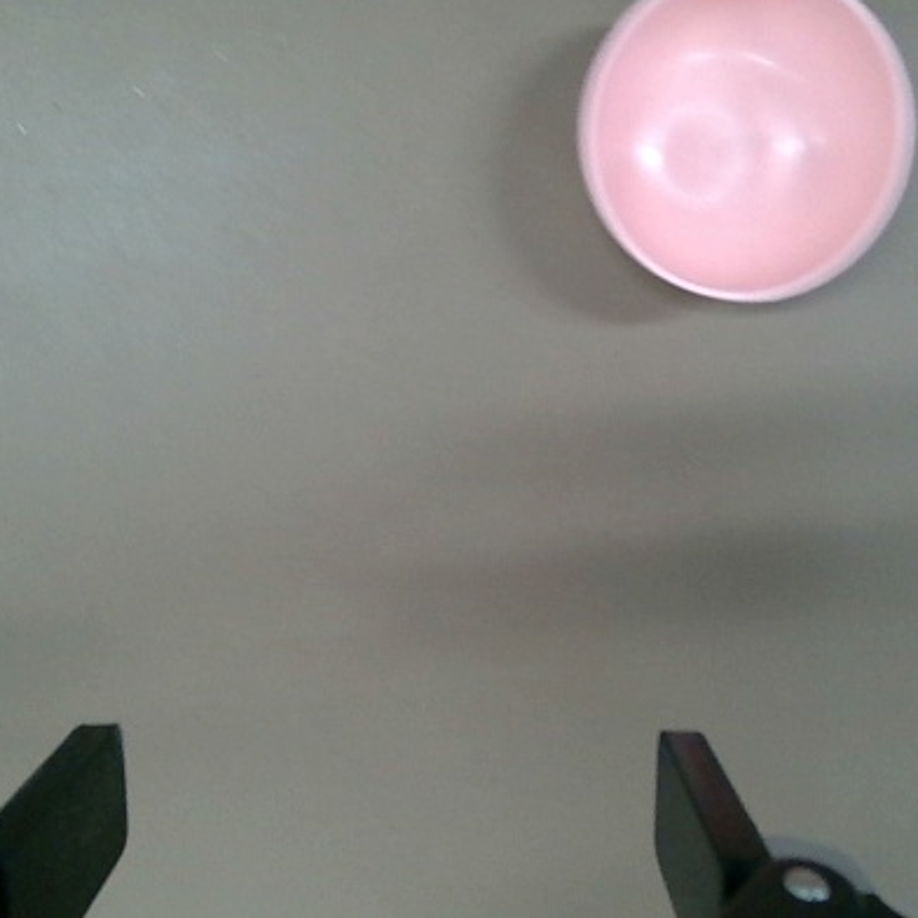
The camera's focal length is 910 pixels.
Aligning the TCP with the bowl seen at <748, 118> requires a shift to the right.
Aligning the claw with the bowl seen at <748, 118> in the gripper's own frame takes 144 millimetres right and 167 millimetres up.
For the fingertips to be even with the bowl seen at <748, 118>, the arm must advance 266 millimetres.
